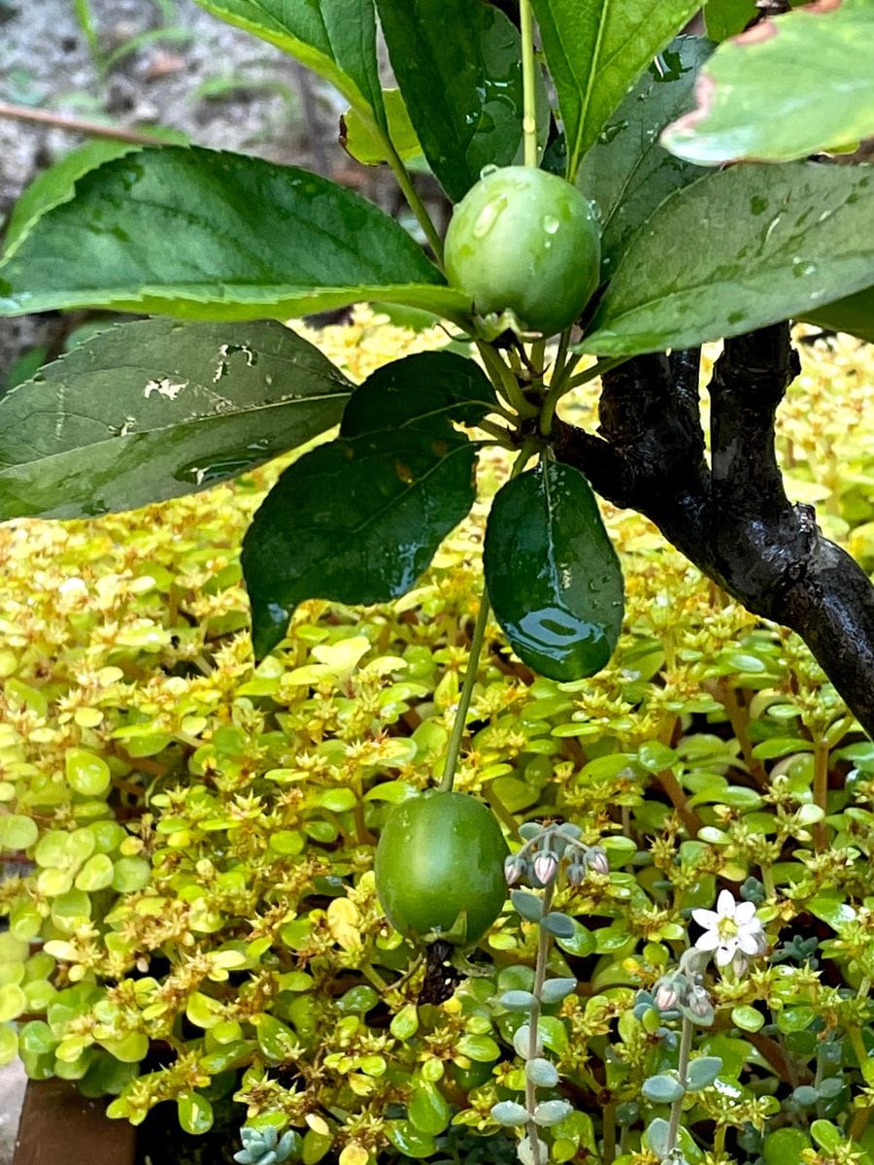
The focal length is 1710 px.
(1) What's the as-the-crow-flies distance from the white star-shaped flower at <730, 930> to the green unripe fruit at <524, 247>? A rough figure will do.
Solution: 4 in
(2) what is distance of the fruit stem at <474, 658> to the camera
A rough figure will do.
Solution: 9 in
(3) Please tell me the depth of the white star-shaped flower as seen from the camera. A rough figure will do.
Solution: 8 in
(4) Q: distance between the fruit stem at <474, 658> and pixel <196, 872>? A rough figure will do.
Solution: 3 in
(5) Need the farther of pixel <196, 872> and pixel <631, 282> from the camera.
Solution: Pixel <196, 872>
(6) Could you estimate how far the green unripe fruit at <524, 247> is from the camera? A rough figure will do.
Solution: 7 in
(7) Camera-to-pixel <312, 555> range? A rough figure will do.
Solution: 8 in
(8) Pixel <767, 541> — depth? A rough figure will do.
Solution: 8 in
